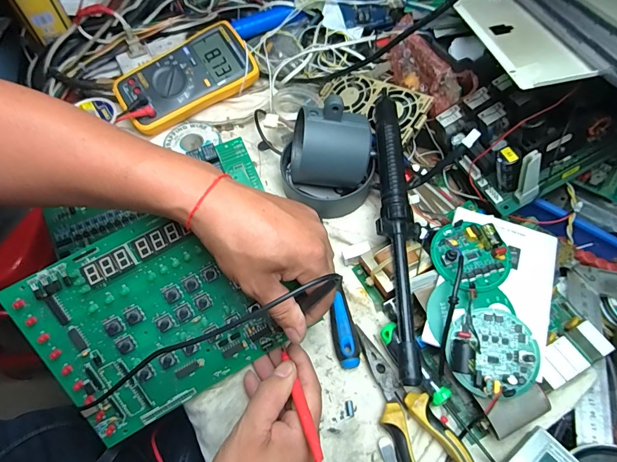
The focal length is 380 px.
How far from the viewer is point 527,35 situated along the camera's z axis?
0.334 m

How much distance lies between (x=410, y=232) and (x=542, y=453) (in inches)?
7.99

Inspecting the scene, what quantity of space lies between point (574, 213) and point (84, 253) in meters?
0.457

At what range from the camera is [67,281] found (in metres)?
0.301

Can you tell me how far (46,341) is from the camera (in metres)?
0.303

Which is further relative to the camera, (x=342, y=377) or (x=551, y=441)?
(x=342, y=377)

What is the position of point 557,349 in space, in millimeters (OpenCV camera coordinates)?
(214, 102, 326)

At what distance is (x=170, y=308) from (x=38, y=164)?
148mm

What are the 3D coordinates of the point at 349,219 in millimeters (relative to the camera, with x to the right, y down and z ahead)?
(47, -14, 440)

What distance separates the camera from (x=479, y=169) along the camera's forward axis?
0.411 meters

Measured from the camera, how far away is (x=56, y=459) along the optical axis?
406 millimetres

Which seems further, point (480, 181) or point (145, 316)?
point (480, 181)

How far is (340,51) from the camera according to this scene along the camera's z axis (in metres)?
0.495

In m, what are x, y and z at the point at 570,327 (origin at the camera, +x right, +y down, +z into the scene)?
(0.235, 0.087, 0.340)

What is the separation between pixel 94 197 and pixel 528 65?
1.142 ft

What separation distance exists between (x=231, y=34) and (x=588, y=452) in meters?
0.585

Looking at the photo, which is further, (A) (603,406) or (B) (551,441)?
(A) (603,406)

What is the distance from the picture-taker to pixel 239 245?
10.17 inches

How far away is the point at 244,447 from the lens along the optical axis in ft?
0.854

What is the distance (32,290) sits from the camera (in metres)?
0.297

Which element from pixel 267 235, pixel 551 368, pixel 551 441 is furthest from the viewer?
pixel 551 368

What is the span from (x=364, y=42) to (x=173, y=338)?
424 millimetres

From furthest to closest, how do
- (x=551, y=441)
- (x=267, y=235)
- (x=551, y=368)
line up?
(x=551, y=368) > (x=551, y=441) > (x=267, y=235)
